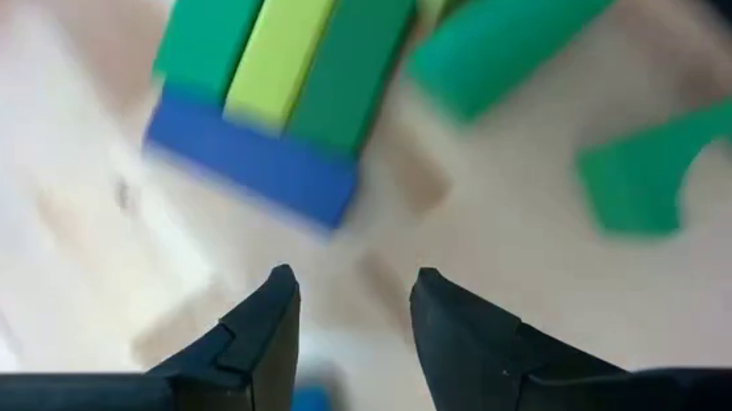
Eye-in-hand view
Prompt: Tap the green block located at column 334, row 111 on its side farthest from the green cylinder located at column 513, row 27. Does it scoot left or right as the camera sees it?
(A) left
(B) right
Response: B

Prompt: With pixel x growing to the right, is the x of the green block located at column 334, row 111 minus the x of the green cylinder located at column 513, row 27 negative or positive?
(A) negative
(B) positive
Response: A

